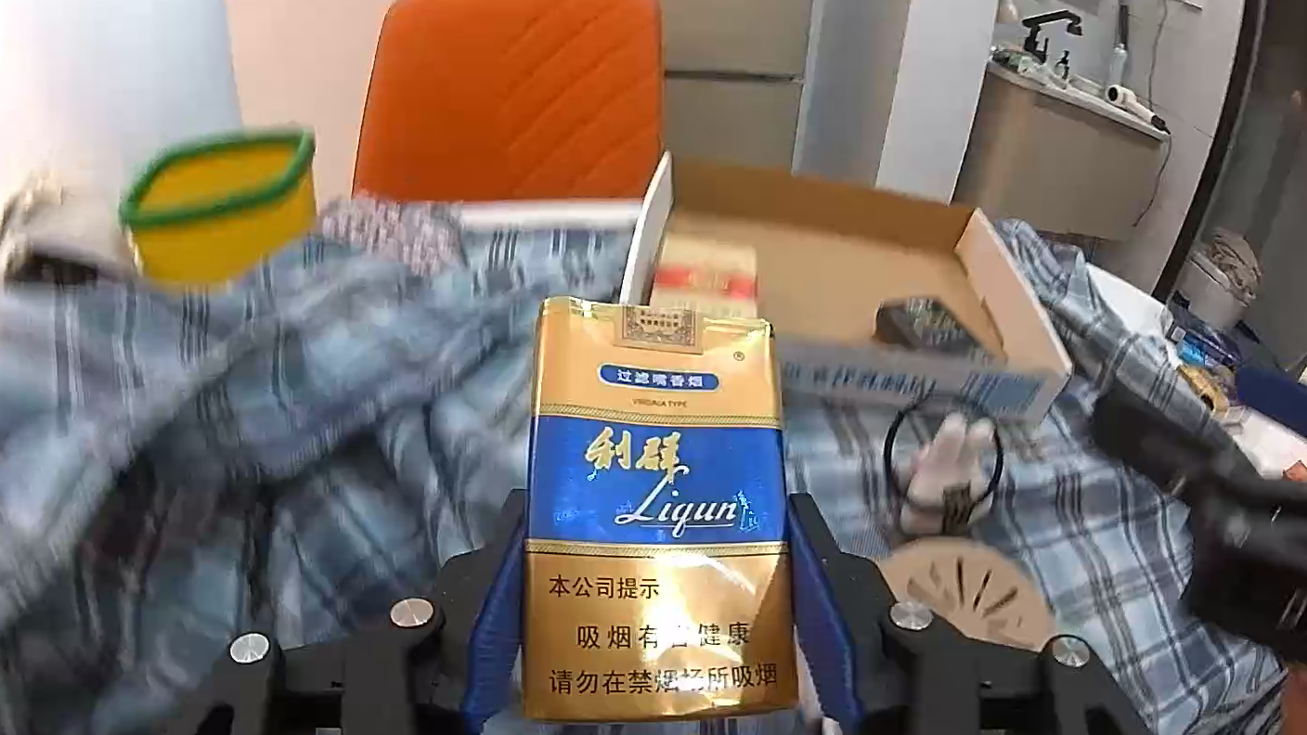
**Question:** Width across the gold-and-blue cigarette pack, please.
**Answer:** 5.0cm

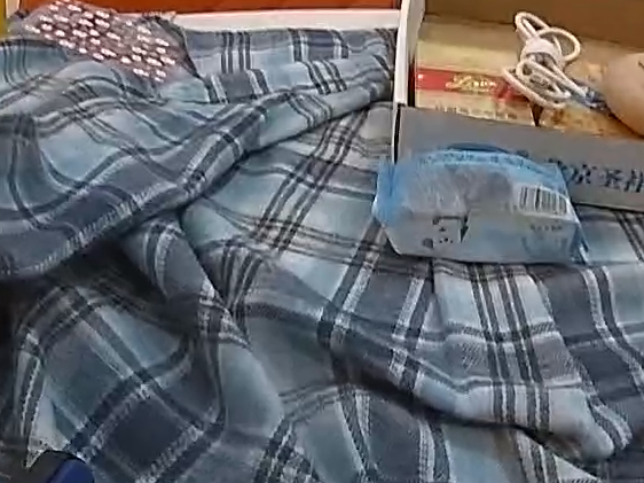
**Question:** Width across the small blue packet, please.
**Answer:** 4.3cm

